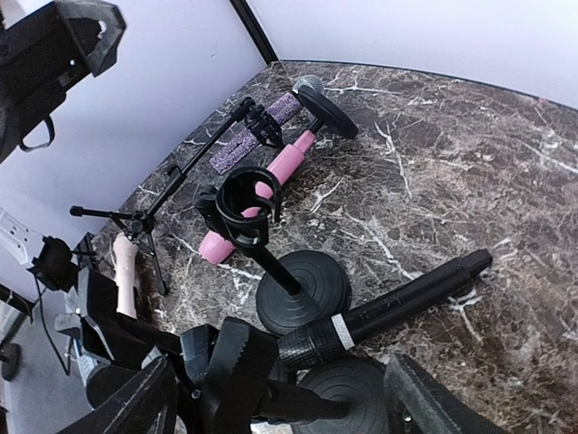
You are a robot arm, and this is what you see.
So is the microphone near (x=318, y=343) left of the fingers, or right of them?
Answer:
right
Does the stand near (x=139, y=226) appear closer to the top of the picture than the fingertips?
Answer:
yes
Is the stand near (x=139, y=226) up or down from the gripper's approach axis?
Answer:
down
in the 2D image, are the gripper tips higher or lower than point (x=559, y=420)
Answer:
higher
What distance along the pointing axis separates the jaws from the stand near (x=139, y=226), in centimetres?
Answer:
34.9 cm
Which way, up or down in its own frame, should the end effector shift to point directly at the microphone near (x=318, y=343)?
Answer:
down
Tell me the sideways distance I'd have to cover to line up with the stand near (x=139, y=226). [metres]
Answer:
0.229 m to the left
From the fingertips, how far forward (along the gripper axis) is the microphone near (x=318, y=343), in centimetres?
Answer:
13.0 cm
